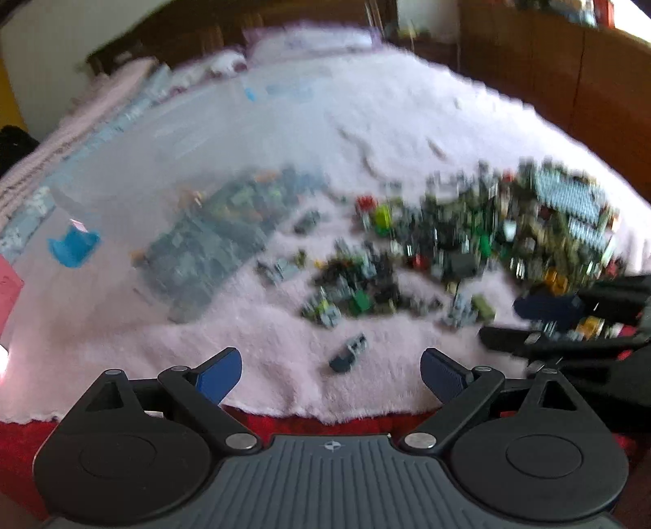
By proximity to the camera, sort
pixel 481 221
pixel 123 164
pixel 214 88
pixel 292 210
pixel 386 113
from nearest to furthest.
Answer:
pixel 481 221
pixel 292 210
pixel 386 113
pixel 123 164
pixel 214 88

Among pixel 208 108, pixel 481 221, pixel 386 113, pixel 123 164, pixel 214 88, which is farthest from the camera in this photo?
pixel 214 88

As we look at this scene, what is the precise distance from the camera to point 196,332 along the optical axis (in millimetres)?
237

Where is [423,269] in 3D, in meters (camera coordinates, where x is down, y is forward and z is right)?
(-0.008, 0.257, 0.079)

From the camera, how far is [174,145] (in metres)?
0.579

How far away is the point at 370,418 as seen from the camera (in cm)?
18.4

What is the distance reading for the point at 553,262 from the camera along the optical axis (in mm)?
227

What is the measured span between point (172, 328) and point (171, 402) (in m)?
0.190

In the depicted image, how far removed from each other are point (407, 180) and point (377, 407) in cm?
26.8

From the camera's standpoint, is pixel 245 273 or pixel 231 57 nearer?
pixel 245 273

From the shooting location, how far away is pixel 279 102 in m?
0.661

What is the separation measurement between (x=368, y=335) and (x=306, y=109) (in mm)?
560

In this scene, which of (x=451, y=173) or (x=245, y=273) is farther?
(x=451, y=173)

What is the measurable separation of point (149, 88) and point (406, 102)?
4.636 ft

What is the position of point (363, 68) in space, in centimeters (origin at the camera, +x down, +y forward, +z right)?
(-74.7, 88.6, 10.8)

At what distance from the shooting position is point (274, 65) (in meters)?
1.131

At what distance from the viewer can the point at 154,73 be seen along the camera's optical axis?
122.8cm

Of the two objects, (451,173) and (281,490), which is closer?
(281,490)

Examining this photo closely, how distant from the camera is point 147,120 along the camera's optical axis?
0.889 metres

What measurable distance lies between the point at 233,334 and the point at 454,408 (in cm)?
19.7

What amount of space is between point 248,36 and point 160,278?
5.904 ft

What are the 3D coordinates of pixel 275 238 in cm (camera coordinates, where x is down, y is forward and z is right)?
(-4.2, 30.6, -5.9)

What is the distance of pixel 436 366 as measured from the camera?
0.378ft
